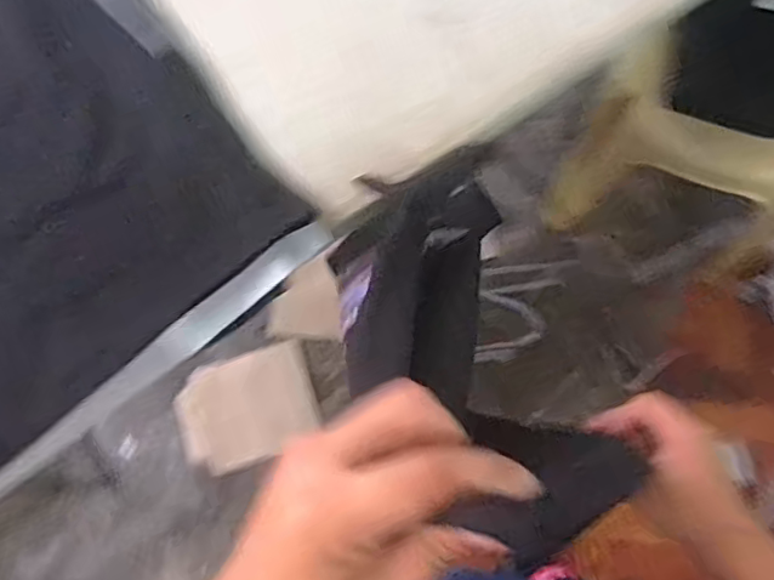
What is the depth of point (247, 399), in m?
1.493
